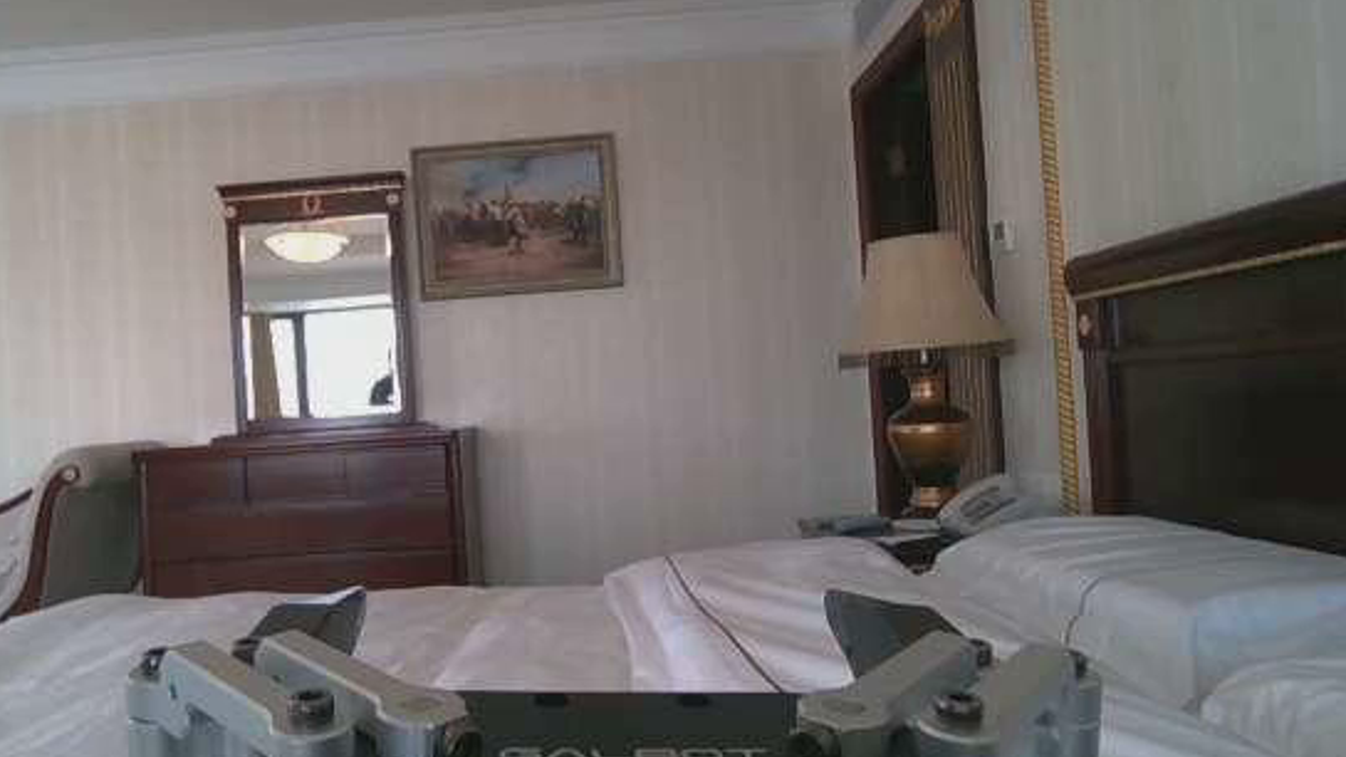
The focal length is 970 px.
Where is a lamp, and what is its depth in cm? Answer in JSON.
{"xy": [924, 305], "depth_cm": 235.8}
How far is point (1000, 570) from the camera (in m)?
1.578
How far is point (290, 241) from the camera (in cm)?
376.5
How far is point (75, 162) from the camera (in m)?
3.828
